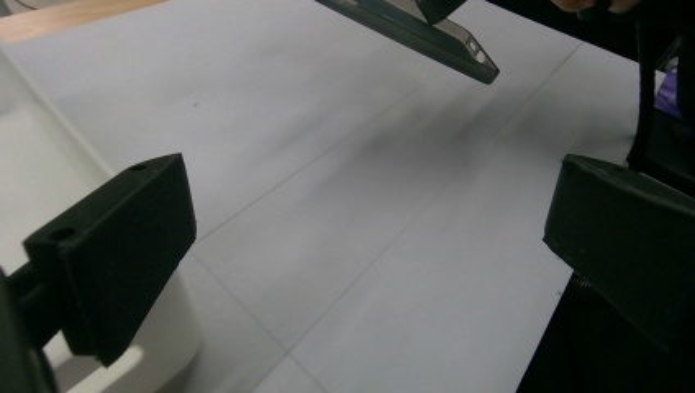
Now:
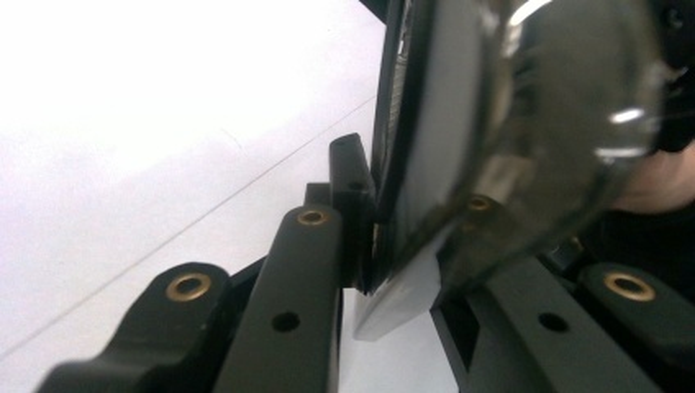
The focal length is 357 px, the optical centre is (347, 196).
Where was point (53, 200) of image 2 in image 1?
[263, 131]
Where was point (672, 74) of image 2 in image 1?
out of view
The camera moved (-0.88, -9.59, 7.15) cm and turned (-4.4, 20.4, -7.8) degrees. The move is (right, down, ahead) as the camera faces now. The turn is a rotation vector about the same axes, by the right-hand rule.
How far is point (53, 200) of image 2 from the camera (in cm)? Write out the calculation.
In image 1: (263, 131)
Lens distortion: small
Without the rotation = (263, 131) rotated by (4.4, -20.4, 7.8) degrees = (121, 66)
Shift in y = 66 − 200 = -134 px
Pixels from centre = 66 − 196 = -130 px
Depth = (focal length × move down − pixels from centre × move ahead) ÷ shift = (357 × (-9.59) − (-130) × 7.15) ÷ (-134) = (-3423.63 − (-929.5)) ÷ (-134) = -2494.13 ÷ (-134) = 18.6 cm
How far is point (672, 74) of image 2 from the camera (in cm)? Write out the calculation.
In image 1: out of view, so can't triangulate
Depth by eye ≈ 14.1 cm
